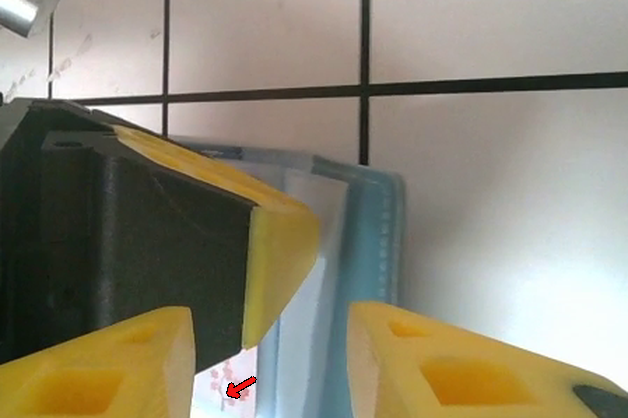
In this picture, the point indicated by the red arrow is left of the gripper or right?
Left
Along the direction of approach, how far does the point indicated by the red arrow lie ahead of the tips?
7.0 centimeters
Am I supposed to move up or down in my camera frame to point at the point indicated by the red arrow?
Down
